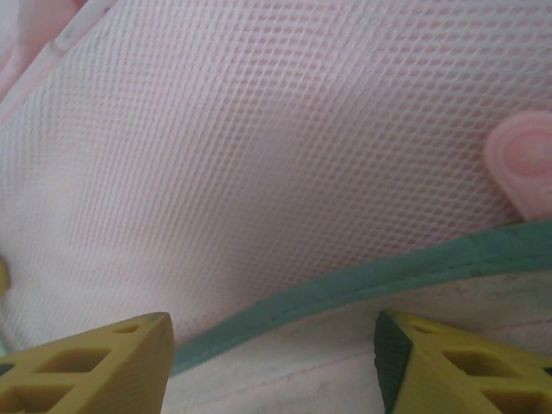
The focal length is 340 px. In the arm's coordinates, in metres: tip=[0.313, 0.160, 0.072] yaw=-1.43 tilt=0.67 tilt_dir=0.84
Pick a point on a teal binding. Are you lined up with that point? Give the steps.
Teal binding: at (345, 289)
Where the gripper would land, going straight down: (289, 328)
Offset right in the picture ≈ 0.017 m
Offset up in the picture ≈ 0.012 m
Picture right, in the arm's axes = (cos(yaw), sin(yaw)) = (cos(-1.43), sin(-1.43)) = (0.140, -0.990)
Picture up, in the arm's axes = (-sin(yaw), cos(yaw)) = (0.990, 0.140)
Move = offset right × picture right + offset up × picture up = 0.017 × (0.140, -0.990) + 0.012 × (0.990, 0.140) = (0.014, -0.015) m
Target = tip + move = (0.313, 0.160) + (0.014, -0.015) = (0.327, 0.145) m
Length of the move = √(0.014² + (-0.015)²) = 0.021 m
Lined up (within 0.02 m)? 0.021 ≥ 0.02, so no
